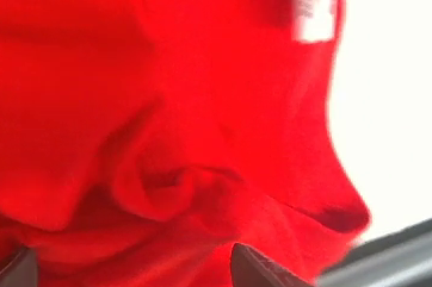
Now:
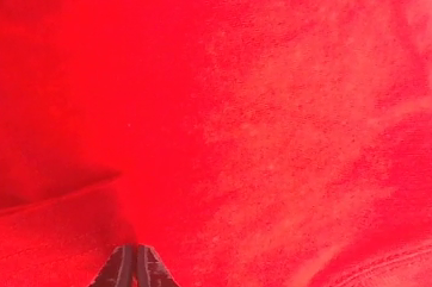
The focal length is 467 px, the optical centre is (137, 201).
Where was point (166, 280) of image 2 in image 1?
on the gripper
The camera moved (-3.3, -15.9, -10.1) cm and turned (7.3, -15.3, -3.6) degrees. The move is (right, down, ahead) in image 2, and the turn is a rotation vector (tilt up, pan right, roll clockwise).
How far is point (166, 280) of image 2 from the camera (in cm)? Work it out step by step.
Match in image 1: it moves with the camera, so can't triangulate
Estimated depth: about 11.1 cm
